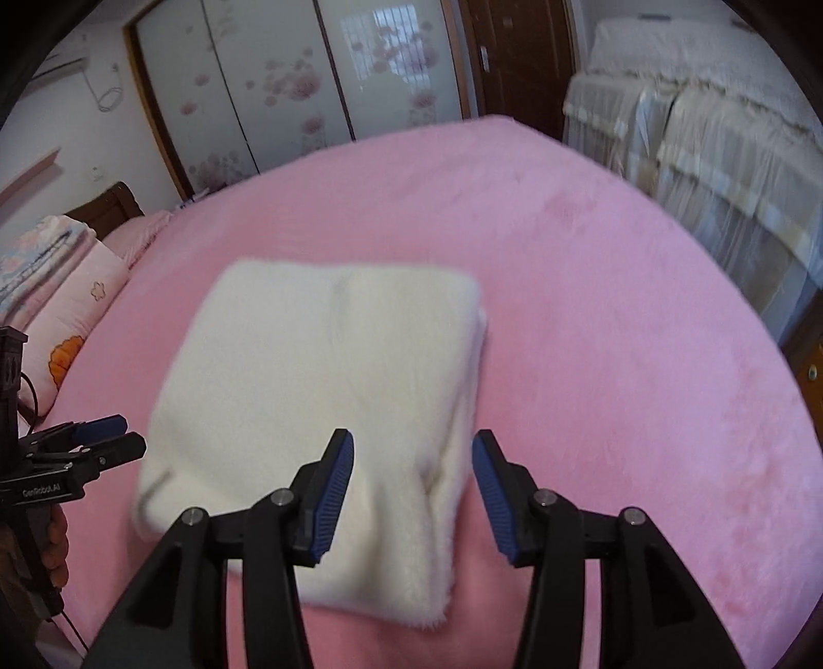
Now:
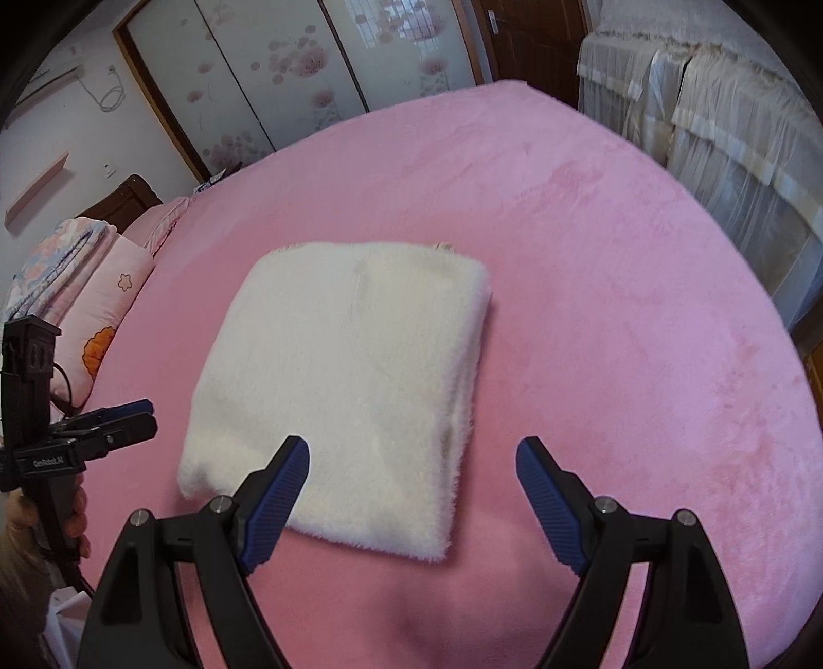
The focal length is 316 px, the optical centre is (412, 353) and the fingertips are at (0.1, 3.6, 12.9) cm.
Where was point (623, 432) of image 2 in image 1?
[637, 462]
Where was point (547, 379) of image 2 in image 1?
[555, 409]
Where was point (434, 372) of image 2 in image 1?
[425, 399]
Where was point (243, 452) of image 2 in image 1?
[202, 489]
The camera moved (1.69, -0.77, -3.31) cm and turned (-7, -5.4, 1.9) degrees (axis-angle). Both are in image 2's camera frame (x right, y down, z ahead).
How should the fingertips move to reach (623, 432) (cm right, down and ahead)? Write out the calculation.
Match in image 1: (637, 462)
Lens distortion: too large to triangulate
Depth ≈ 19.6 cm
Right of the camera ≈ 16.1 cm
Down from the camera ≈ 6.0 cm
From the fingertips = (right, down, depth) - fingertips = (16.1, 6.0, 19.6) - (0.1, 3.6, 12.9) = (16.0, 2.4, 6.7) cm
Would closing now pinch that exact spot? no
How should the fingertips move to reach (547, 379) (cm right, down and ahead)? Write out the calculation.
Match in image 1: (555, 409)
Lens distortion: too large to triangulate
Depth ≈ 24.0 cm
Right of the camera ≈ 10.9 cm
Down from the camera ≈ 2.1 cm
From the fingertips = (right, down, depth) - fingertips = (10.9, 2.1, 24.0) - (0.1, 3.6, 12.9) = (10.8, -1.5, 11.1) cm
Would closing now pinch that exact spot? no
